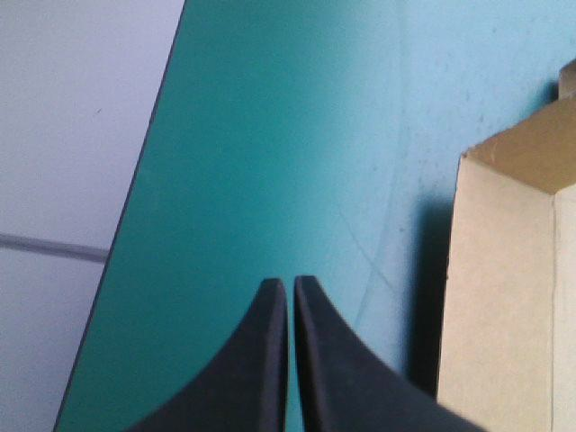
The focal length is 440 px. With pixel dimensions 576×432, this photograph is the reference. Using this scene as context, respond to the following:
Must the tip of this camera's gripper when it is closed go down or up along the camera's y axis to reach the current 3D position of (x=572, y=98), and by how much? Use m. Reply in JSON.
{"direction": "up", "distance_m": 0.083}

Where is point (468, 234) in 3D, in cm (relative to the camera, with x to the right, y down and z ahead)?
(12.3, 2.7, 29.9)

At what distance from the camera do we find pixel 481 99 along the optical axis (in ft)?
1.231

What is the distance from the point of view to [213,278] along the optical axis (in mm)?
327

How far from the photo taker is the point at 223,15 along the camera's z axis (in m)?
0.399

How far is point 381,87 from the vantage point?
0.378 m

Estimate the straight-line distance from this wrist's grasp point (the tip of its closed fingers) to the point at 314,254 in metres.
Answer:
0.218

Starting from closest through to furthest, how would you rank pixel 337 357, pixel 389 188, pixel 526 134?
pixel 337 357, pixel 526 134, pixel 389 188

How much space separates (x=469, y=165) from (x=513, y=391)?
154 millimetres

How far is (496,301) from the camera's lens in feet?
1.008

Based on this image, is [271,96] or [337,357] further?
[271,96]

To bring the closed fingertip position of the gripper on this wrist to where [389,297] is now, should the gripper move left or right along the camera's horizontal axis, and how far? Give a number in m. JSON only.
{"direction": "right", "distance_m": 0.075}

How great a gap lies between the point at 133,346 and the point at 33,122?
193mm

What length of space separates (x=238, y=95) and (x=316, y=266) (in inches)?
6.18

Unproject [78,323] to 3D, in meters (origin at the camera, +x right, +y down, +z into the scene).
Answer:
(-0.143, 0.090, 0.312)

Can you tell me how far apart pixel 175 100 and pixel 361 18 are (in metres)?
0.180

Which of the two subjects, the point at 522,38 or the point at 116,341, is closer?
the point at 116,341

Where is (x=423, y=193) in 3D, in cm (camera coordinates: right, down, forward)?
(10.9, 0.0, 35.1)

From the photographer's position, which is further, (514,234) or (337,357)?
(514,234)

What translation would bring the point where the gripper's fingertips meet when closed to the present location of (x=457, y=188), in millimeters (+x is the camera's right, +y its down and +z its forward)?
(114, -35, 178)

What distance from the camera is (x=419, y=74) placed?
1.253ft

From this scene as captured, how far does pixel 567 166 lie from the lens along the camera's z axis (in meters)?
0.305

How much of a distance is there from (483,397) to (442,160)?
173 millimetres

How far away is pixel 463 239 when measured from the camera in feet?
0.971

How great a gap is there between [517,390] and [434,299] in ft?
0.250

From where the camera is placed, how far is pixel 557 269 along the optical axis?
335 mm

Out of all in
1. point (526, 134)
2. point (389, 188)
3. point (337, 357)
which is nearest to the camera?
point (337, 357)
